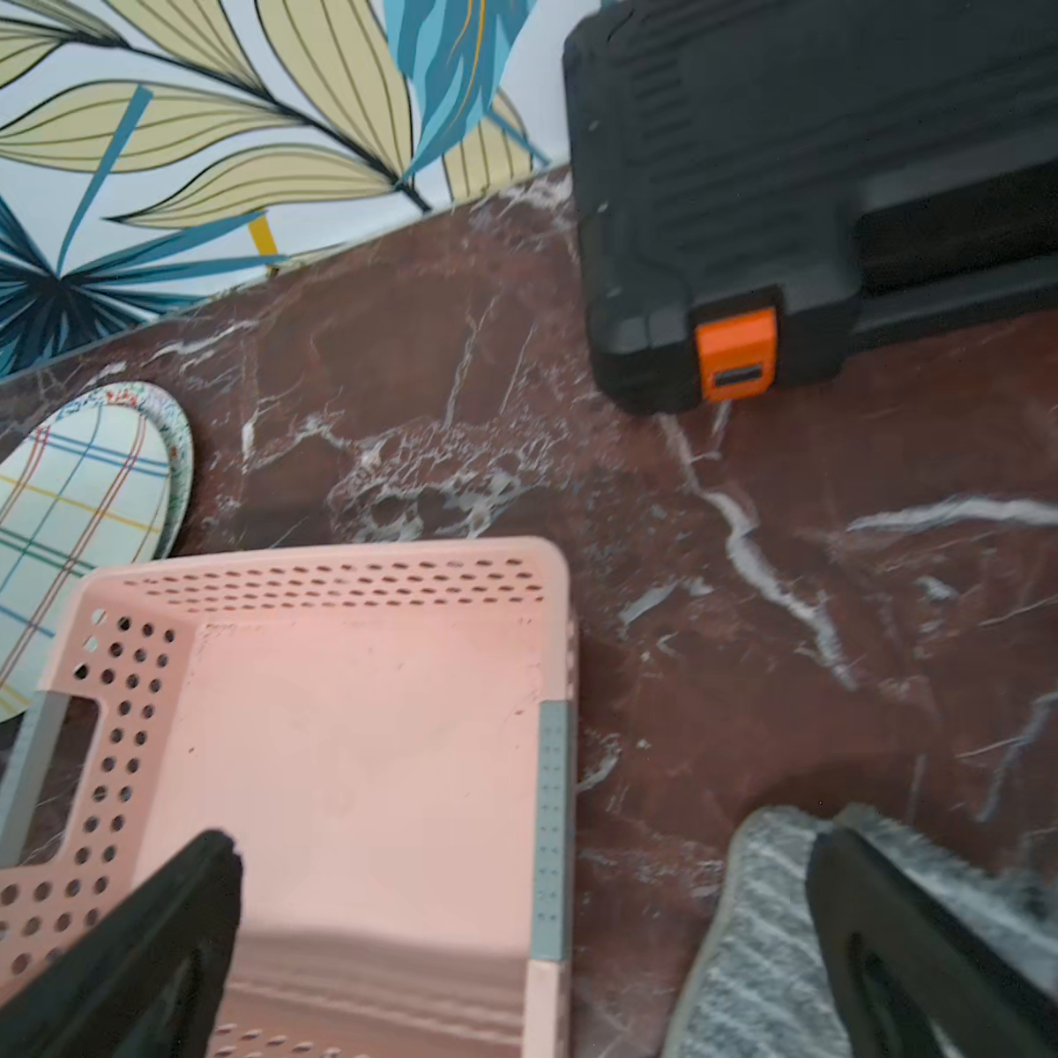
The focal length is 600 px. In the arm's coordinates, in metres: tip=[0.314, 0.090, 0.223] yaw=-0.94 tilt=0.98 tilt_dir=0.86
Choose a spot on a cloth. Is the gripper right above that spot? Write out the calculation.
Cloth: pixel (754, 935)
Where the gripper would land: (669, 856)
Error right in the picture ≈ 0.033 m
Error up in the picture ≈ -0.025 m
Picture right, in the arm's axes = (cos(yaw), sin(yaw)) = (cos(-0.94), sin(-0.94)) = (0.590, -0.808)
Picture up, in the arm's axes = (-sin(yaw), cos(yaw)) = (0.808, 0.590)
Move = error right × picture right + error up × picture up = 0.033 × (0.590, -0.808) + (-0.025) × (0.808, 0.590) = (-0.001, -0.041) m
New position = tip + move = (0.314, 0.090) + (-0.001, -0.041) = (0.313, 0.049) m
Distance to move = √((-0.001)² + (-0.041)²) = 0.041 m
Lined up (within 0.02 m)? 0.041 ≥ 0.02, so no
